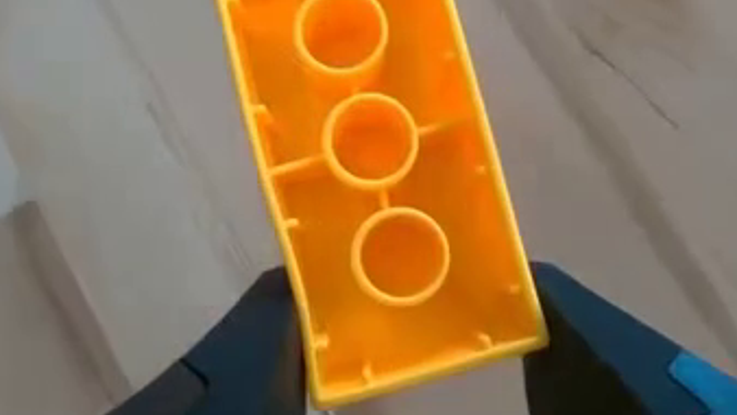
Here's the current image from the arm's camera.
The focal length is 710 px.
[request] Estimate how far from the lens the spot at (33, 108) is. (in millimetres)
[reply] 177
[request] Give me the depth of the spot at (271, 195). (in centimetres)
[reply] 9.0
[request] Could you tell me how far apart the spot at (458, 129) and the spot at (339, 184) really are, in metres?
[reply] 0.017
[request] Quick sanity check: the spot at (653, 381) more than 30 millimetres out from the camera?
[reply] yes
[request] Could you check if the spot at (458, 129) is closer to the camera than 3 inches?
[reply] no
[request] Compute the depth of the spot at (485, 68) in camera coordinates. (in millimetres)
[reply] 160
